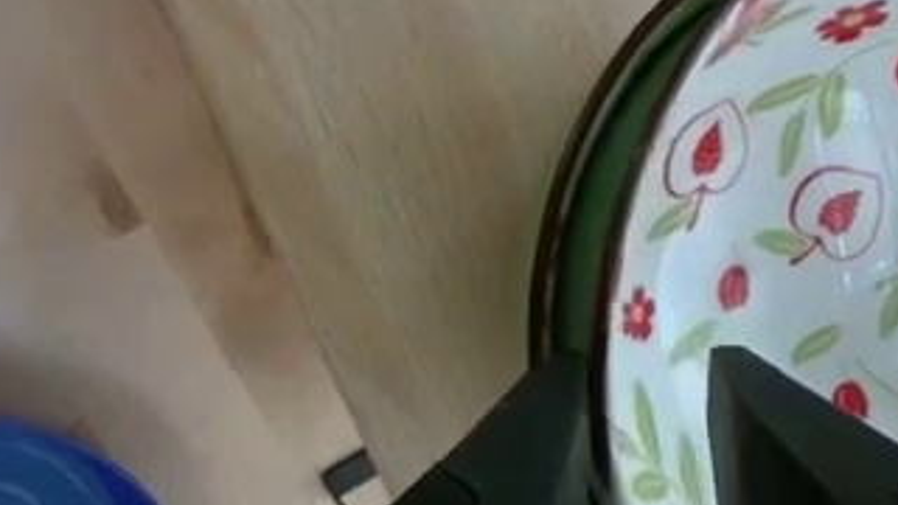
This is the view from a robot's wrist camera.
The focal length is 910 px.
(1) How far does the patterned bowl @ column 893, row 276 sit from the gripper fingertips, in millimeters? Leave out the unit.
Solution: 84
